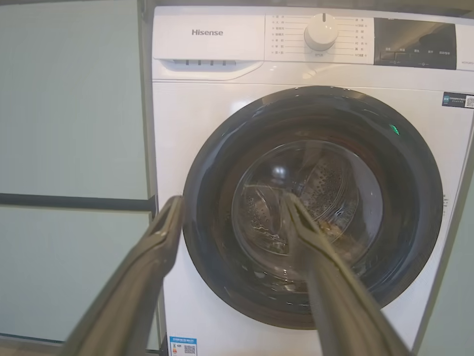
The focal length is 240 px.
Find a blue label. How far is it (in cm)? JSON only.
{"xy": [186, 340], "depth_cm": 55.6}
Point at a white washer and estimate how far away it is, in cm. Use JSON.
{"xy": [234, 56], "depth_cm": 42.7}
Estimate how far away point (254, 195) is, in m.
0.49
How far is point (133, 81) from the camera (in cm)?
43.4
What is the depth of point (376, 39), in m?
0.42
